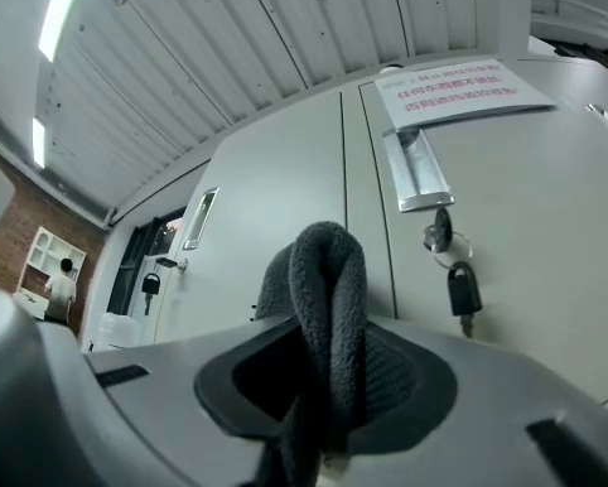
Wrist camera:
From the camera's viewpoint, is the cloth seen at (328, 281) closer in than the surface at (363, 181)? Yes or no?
Yes.

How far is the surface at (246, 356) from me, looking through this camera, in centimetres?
Roughly 6.7 cm.

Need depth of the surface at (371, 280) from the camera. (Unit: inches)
5.0 in or so.

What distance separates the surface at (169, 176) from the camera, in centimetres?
That's 185.1 cm.

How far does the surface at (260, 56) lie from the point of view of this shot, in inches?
It's roughly 35.7 in from the lens.

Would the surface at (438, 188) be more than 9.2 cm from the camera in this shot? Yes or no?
Yes.

